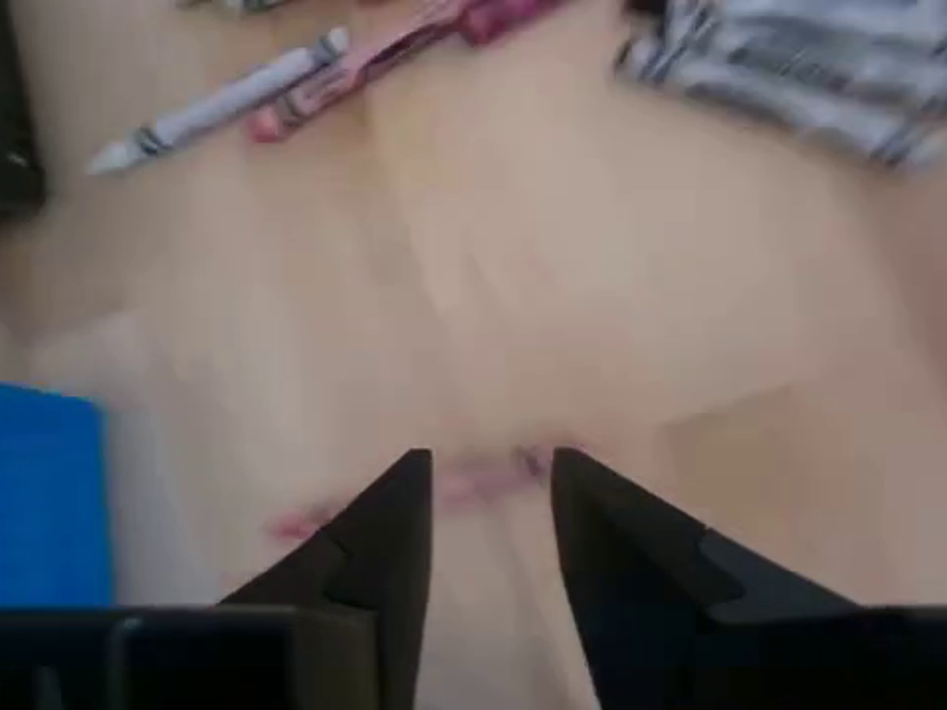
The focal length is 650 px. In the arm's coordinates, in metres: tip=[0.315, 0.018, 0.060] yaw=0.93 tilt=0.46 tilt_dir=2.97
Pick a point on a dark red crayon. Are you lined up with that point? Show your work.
Dark red crayon: at (482, 478)
Where the gripper would land: (534, 442)
Offset right in the picture ~ -0.014 m
Offset up in the picture ~ -0.011 m
Picture right, in the arm's axes = (cos(yaw), sin(yaw)) = (cos(0.93), sin(0.93)) = (0.598, 0.802)
Picture up, in the arm's axes = (-sin(yaw), cos(yaw)) = (-0.802, 0.598)
Move = offset right * picture right + offset up * picture up = -0.014 * (0.598, 0.802) + (-0.011) * (-0.802, 0.598) = (0.000, -0.018) m
Goal = tip + move = (0.315, 0.018) + (0.000, -0.018) = (0.315, 0.000) m
Length of the move = sqrt(0.000**2 + (-0.018)**2) = 0.018 m
Lined up (within 0.02 m)? 0.018 < 0.02, so yes
